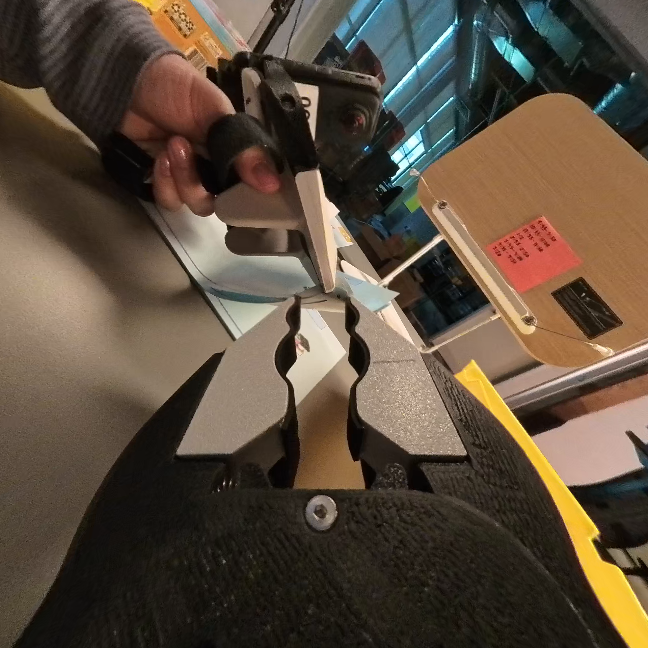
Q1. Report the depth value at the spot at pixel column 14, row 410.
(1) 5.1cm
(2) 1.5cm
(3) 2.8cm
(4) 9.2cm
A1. (4) 9.2cm

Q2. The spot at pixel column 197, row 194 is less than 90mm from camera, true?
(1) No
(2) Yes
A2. (1) No

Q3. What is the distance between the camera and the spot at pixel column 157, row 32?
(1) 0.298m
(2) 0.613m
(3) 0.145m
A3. (3) 0.145m

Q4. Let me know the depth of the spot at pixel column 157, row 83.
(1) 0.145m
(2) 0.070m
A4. (1) 0.145m

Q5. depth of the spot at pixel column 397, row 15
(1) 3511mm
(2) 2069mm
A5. (1) 3511mm

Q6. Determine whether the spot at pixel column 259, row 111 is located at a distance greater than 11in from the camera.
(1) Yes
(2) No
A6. (2) No

